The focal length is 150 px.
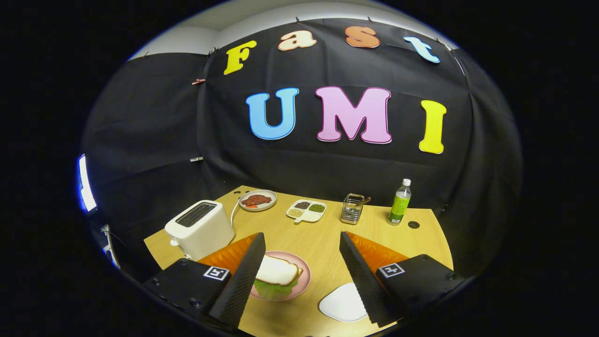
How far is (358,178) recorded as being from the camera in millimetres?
705

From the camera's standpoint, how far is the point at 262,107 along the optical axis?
0.736m

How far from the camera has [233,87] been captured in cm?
74.5

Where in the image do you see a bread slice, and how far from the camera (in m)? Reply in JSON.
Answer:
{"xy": [277, 270], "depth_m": 0.317}

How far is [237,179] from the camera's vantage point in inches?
39.72

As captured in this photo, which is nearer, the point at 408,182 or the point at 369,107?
the point at 408,182

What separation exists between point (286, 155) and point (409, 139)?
62.1cm

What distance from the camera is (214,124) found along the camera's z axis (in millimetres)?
905

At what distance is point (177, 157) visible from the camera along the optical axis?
0.779m

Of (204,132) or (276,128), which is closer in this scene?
(276,128)

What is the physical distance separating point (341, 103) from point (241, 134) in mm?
610

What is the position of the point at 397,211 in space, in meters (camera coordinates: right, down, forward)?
(0.340, 0.154, 0.468)

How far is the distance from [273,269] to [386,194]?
629 millimetres

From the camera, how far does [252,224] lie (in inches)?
22.60

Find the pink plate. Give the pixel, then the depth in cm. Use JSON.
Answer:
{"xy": [306, 274], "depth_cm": 33.2}

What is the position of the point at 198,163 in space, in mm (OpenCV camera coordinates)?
(-782, -95, 942)

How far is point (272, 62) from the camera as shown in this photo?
0.618 m

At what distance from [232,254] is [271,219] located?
546 millimetres

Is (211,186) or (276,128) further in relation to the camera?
(211,186)
